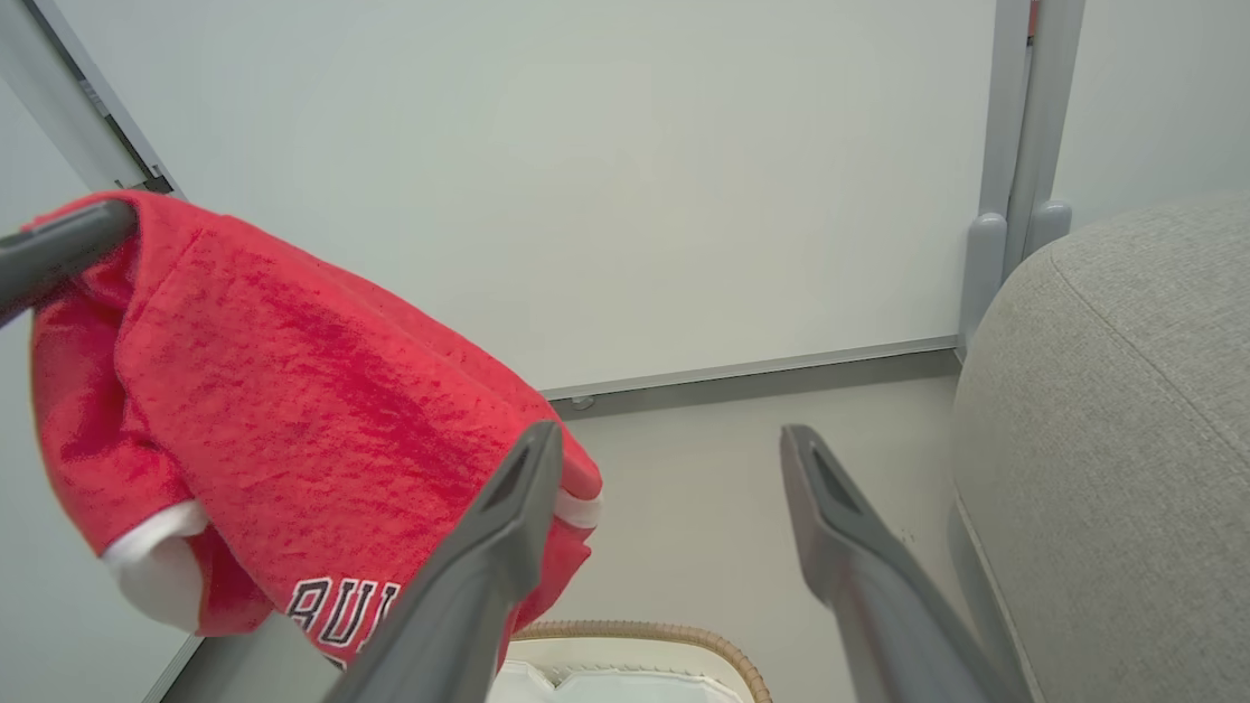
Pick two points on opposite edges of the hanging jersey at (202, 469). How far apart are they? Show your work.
True size ≈ 11.4 cm
Opposite edges: (125, 595), (329, 264)
Size in pixels = √((329 - 125)² + (595 - 264)²) = 389 px
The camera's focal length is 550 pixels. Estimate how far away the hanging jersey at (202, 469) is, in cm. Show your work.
Distance = focal length × true size / size in pixels = 550 × 11.4 / 389 = 16.1 cm
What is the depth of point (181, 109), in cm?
61.0
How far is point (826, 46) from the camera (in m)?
0.522
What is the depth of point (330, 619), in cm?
15.9
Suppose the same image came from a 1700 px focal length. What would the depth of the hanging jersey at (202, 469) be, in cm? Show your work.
Distance = focal length × true size / size in pixels = 1700 × 11.4 / 389 = 49.8 cm
